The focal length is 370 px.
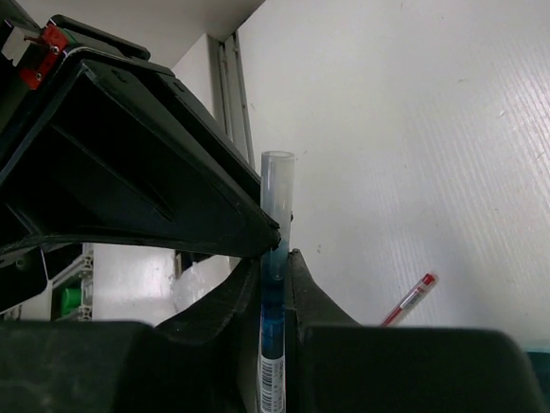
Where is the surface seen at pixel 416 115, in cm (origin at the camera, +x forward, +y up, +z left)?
(34.6, 8.6, -13.4)

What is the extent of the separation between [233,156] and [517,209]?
241 mm

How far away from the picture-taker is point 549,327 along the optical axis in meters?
0.246

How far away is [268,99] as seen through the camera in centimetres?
51.1

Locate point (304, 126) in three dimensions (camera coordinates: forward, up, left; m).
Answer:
(0.452, 0.097, -0.036)

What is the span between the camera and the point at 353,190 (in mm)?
384

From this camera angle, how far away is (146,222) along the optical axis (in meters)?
0.128

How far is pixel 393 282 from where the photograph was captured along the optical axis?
0.335 metres

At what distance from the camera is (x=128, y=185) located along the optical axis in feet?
0.405

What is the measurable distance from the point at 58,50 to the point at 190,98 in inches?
2.08

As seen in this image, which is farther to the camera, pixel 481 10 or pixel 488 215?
pixel 481 10

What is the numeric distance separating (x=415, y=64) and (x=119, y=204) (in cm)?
32.6

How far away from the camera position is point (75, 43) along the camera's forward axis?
10.7 centimetres

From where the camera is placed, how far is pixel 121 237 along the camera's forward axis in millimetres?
128

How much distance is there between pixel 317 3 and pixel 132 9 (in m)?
0.317

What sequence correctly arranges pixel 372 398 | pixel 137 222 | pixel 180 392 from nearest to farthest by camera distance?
1. pixel 372 398
2. pixel 180 392
3. pixel 137 222

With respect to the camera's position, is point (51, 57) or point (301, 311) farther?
point (51, 57)

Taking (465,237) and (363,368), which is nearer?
(363,368)

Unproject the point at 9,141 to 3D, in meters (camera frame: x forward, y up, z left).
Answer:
(0.116, 0.020, 0.081)

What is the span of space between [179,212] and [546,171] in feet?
0.887

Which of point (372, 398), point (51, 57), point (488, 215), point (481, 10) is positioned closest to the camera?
point (372, 398)

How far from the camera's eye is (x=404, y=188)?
1.123ft

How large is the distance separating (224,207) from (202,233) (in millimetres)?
12
